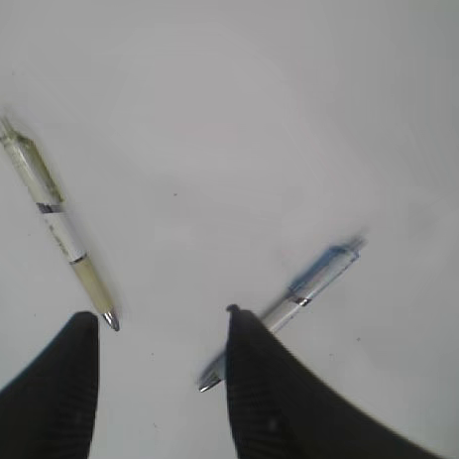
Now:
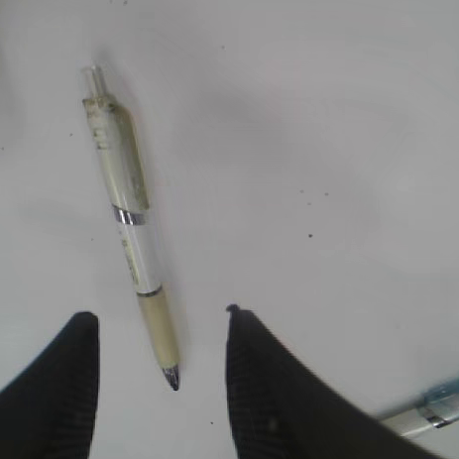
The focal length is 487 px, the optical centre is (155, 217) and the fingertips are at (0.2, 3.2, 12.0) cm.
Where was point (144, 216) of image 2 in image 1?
[61, 207]
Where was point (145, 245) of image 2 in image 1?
[67, 227]
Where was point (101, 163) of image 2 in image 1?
[21, 176]
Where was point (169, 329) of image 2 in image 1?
[99, 283]
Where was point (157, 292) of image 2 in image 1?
[83, 258]
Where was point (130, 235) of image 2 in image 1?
[54, 221]
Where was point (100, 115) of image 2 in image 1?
[12, 144]
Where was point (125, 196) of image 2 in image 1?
[43, 195]
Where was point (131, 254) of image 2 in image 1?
[58, 235]
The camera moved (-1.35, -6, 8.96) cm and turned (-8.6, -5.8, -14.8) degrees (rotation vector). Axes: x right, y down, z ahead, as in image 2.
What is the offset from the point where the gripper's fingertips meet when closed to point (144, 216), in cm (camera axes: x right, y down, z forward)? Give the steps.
In image 1: (61, 207)
Lens distortion: small
Corrected for the turn = (61, 207) rotated by (8.6, 5.8, 14.8) degrees = (125, 117)
Parallax in y = 117 - 216 = -99 px
Pixels from centre = 117 - 217 = -100 px
Depth = (focal length * move down - pixels from centre * move ahead) / parallax = (487 * (-6) - (-100) * 8.96) / (-99) = (-2922 - (-896)) / (-99) = -2026 / (-99) = 20.5 cm
Right of the camera = (x - centre x) * depth / focal length = (144 - 155) * 20.5 / 487 = -0.5 cm
Down from the camera = (y - centre y) * depth / focal length = (216 - 217) * 20.5 / 487 = 0.0 cm
Offset = (right, down, depth) - fingertips = (-0.5, 0.0, 20.5) - (0.2, 3.2, 12.0) = (-0.7, -3.2, 8.5) cm
Between the fingers? no
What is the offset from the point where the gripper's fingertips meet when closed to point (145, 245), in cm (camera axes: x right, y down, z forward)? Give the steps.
In image 1: (67, 227)
Lens distortion: small
Corrected for the turn = (67, 227) rotated by (8.6, 5.8, 14.8) degrees = (126, 138)
Parallax in y = 138 - 245 = -107 px
Pixels from centre = 138 - 217 = -79 px
Depth = (focal length * move down - pixels from centre * move ahead) / parallax = (487 * (-6) - (-79) * 8.96) / (-107) = (-2922 - (-707.84)) / (-107) = -2214.16 / (-107) = 20.7 cm
Right of the camera = (x - centre x) * depth / focal length = (145 - 155) * 20.7 / 487 = -0.4 cm
Down from the camera = (y - centre y) * depth / focal length = (245 - 217) * 20.7 / 487 = 1.2 cm
Offset = (right, down, depth) - fingertips = (-0.4, 1.2, 20.7) - (0.2, 3.2, 12.0) = (-0.6, -2.0, 8.7) cm
Between the fingers? no
